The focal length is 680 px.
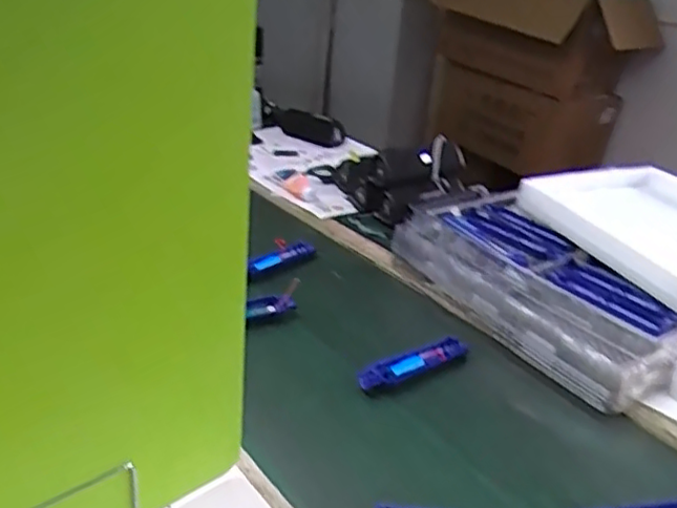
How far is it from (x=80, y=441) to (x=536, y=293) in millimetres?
631

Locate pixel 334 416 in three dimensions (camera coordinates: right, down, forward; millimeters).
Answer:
(-5, 186, 783)

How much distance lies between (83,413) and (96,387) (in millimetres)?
24

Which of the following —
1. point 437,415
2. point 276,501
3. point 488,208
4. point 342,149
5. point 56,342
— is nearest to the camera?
point 56,342

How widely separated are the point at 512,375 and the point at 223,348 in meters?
0.407

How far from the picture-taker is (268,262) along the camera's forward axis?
1.059 m

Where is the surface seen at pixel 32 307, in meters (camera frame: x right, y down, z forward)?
(-0.198, 0.034, 0.443)

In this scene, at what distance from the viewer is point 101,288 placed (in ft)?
1.572

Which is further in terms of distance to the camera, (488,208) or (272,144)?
(272,144)

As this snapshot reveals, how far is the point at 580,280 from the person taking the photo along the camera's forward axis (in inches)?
37.43

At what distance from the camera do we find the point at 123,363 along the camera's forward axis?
545mm

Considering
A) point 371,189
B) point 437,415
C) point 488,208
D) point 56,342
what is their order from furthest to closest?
point 371,189 > point 488,208 > point 437,415 > point 56,342

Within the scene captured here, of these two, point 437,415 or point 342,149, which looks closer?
point 437,415

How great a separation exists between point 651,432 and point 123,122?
0.708 meters

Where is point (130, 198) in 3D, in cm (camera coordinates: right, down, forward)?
(-12.1, -3.2, 39.7)

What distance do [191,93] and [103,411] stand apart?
0.333 meters

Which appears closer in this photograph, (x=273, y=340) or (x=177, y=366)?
(x=177, y=366)

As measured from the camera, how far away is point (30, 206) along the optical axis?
0.340 m

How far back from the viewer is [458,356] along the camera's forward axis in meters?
0.869

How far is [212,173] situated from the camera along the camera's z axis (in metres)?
0.438

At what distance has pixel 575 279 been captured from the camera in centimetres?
95.3

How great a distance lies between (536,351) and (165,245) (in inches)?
21.23

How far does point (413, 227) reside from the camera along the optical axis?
108.5 cm
